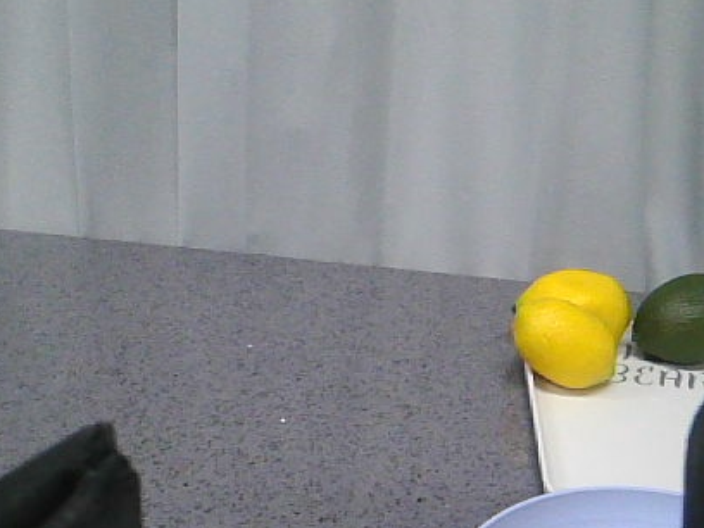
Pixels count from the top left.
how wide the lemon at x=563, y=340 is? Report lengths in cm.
7.1 cm

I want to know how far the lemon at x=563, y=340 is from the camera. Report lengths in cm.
57.5 cm

